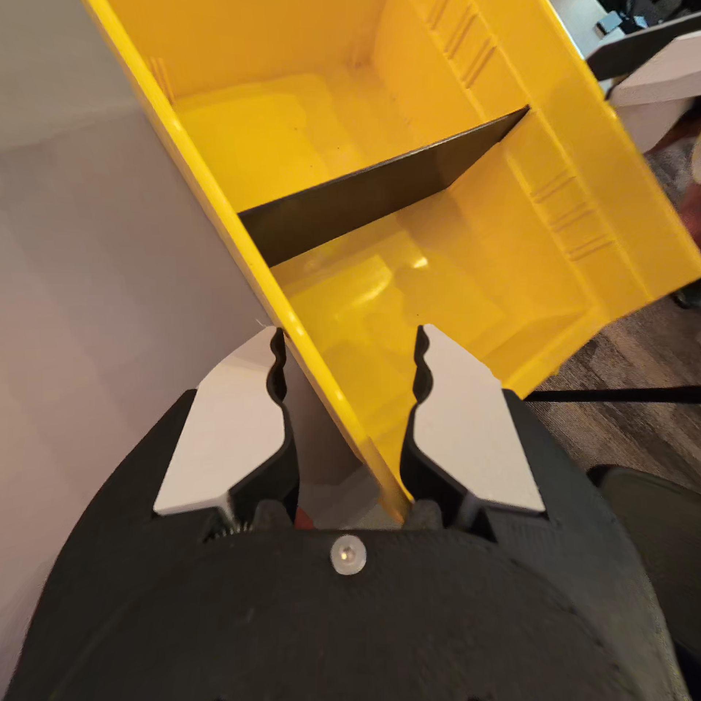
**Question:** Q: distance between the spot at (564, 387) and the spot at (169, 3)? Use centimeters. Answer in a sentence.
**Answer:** The straight-line distance between the spot at (564, 387) and the spot at (169, 3) is 144.9 cm.

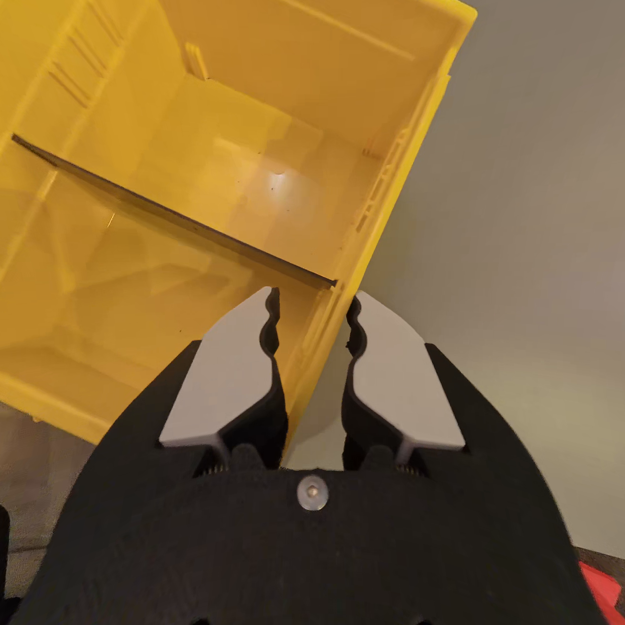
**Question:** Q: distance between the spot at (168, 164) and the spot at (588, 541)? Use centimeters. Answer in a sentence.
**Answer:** The straight-line distance between the spot at (168, 164) and the spot at (588, 541) is 46.4 cm.

